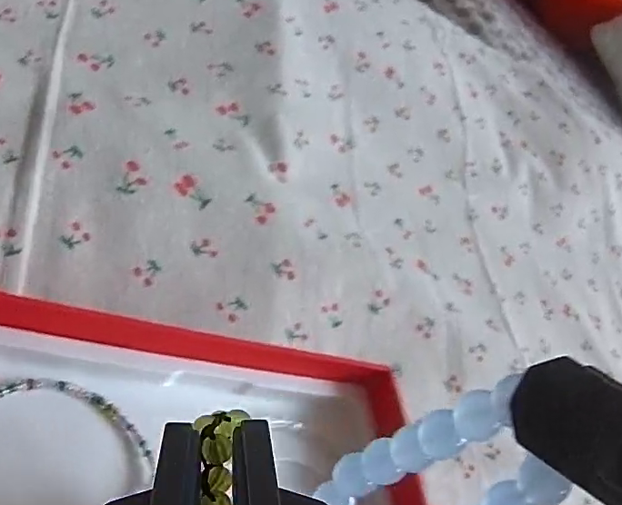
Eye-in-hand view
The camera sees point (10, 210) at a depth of twenty-five centimetres.
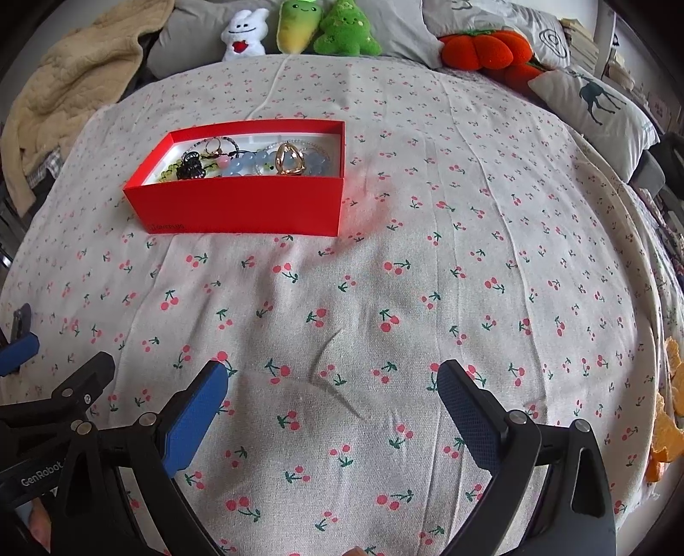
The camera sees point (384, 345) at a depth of fifteen centimetres.
